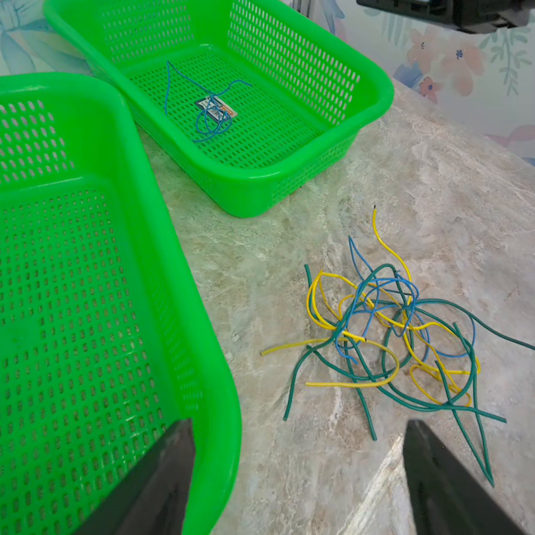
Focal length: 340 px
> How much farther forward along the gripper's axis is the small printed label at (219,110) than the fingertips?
Roughly 0.426 meters.
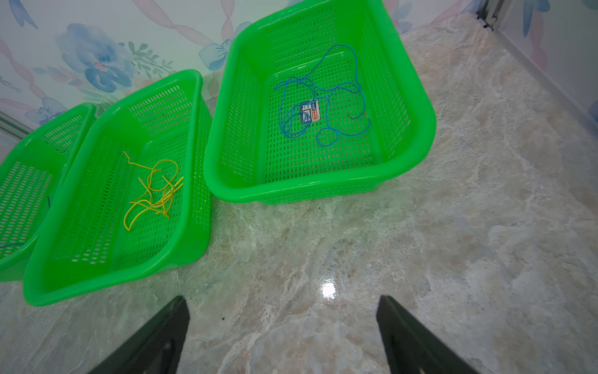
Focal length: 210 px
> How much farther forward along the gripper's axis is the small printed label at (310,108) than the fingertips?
Roughly 0.360 meters.
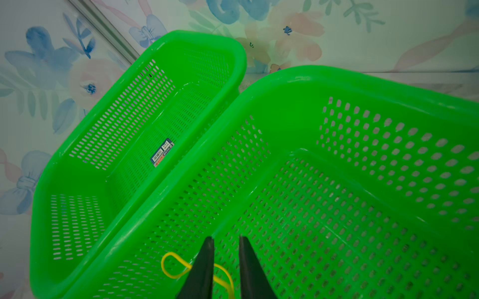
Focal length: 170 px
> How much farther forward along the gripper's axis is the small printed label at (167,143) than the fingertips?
Roughly 0.248 meters.
